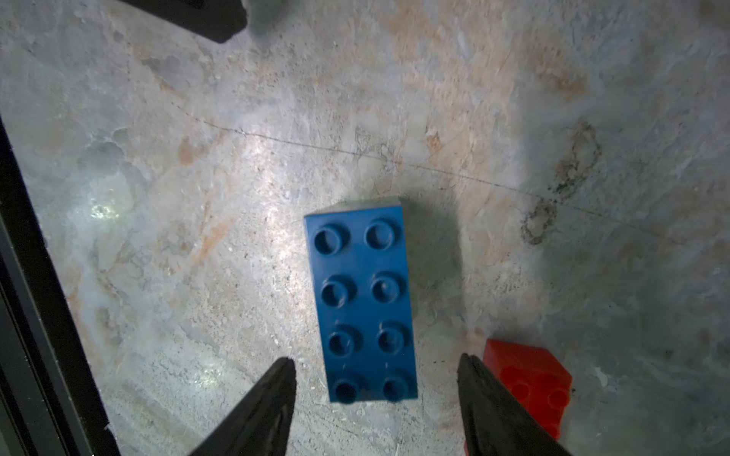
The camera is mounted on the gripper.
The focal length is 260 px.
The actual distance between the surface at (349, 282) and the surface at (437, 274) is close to 5.9 cm.
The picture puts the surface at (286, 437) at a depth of 8.8 cm.
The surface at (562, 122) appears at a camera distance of 11.2 cm.
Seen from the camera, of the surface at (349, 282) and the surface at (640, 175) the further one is the surface at (640, 175).
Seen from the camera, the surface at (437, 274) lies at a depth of 12.7 cm.
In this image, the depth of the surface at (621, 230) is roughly 11.8 cm.
